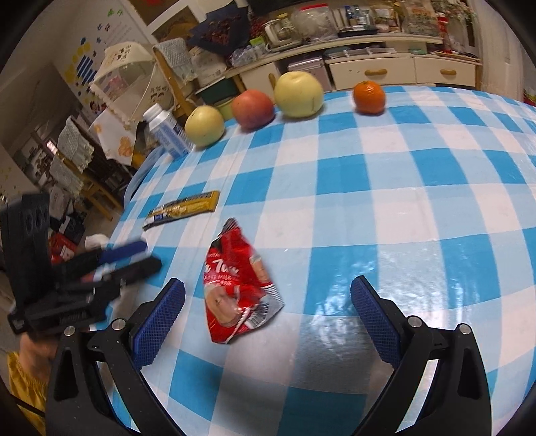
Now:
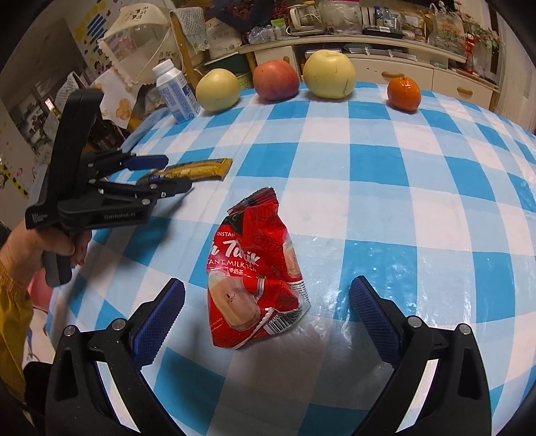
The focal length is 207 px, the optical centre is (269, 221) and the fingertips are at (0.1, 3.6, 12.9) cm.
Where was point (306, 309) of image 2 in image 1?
[278, 307]
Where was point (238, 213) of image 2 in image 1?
[219, 238]
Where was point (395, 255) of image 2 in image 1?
[356, 255]
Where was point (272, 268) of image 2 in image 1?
[247, 277]
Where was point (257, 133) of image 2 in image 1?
[240, 163]
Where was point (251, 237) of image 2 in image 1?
[228, 255]
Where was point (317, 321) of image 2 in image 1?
[289, 316]
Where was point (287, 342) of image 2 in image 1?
[266, 335]
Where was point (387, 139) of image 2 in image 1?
[353, 148]
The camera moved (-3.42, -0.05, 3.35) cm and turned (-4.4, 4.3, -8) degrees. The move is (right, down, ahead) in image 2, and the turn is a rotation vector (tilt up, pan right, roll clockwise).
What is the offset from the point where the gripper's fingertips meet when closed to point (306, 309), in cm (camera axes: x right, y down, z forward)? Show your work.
Match in image 1: (278, 307)
Lens distortion: small
Without the rotation = (278, 307) rotated by (4.4, -4.3, 8) degrees = (252, 288)
Shift in x = 252 - 306 = -54 px
Pixels from centre = 252 - 269 = -17 px
Depth = (focal length * move right - pixels from centre * move ahead) / shift = (207 * (-3.42) - (-17) * 3.35) / (-54) = (-707.94 - (-56.95)) / (-54) = -650.99 / (-54) = 12.1 cm
Right of the camera ≈ 2.3 cm
Down from the camera ≈ 5.5 cm
From the fingertips = (right, down, depth) - fingertips = (2.3, 5.5, 12.1) - (0.1, 3.6, 12.9) = (2.2, 1.9, -0.8) cm
Would closing now pinch that exact spot? maybe
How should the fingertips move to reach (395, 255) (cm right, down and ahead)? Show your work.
Match in image 1: (356, 255)
Lens distortion: too large to triangulate
Estimated depth ≈ 12.3 cm
Right of the camera ≈ 8.7 cm
Down from the camera ≈ 2.3 cm
From the fingertips = (right, down, depth) - fingertips = (8.7, 2.3, 12.3) - (0.1, 3.6, 12.9) = (8.6, -1.3, -0.6) cm
Would closing now pinch that exact spot? no
